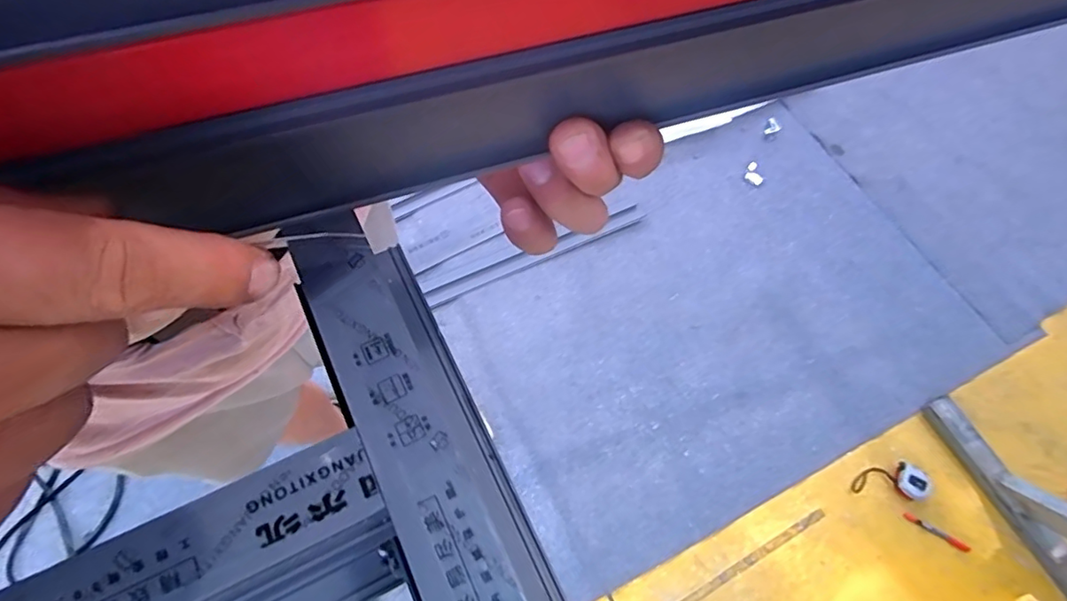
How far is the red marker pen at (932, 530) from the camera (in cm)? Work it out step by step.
Edge pixels: (904, 513), (970, 551)
Actual size across the view ≈ 16.2 cm
Apparent size = √((970 − 904)² + (551 − 513)²) = 76 px
Focal length ≈ 570 px
Distance from the camera = focal length × actual size / apparent size = 570 × 16.2 / 76 = 121.5 cm
